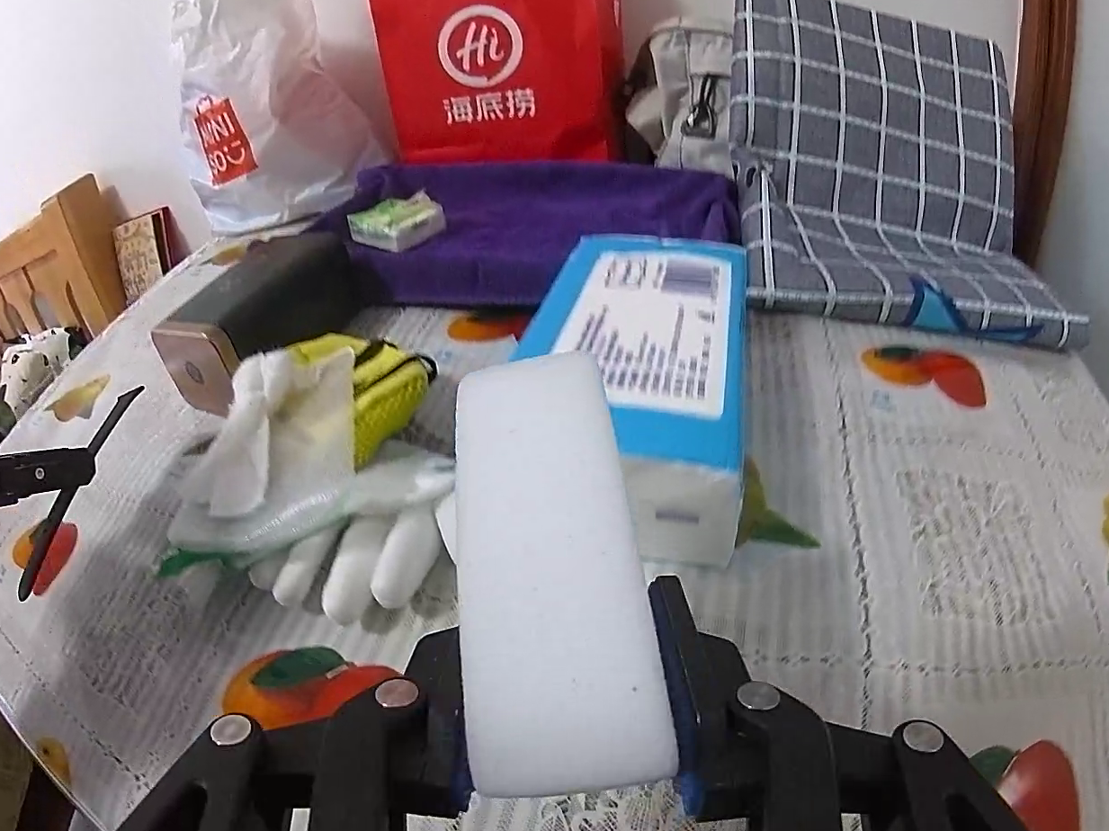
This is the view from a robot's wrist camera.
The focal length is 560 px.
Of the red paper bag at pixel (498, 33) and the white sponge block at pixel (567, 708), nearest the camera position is the white sponge block.
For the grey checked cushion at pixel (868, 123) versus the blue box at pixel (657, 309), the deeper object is the grey checked cushion.
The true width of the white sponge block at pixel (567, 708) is 1.2 inches.
